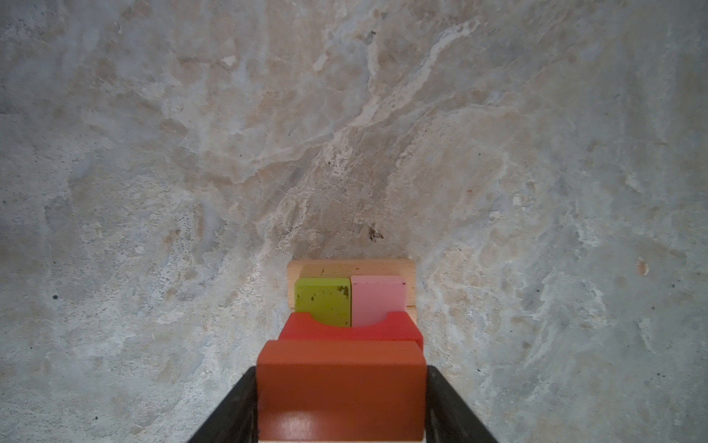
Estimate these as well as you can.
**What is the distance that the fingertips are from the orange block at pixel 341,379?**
13 millimetres

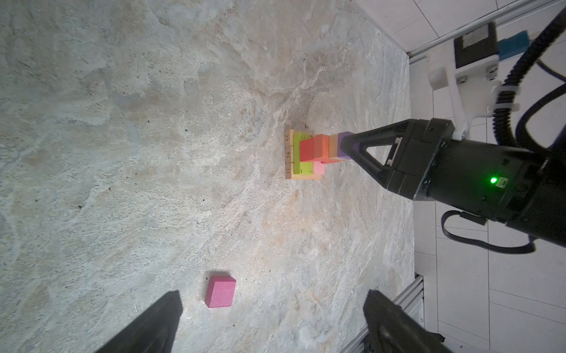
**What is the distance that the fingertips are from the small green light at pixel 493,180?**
212 millimetres

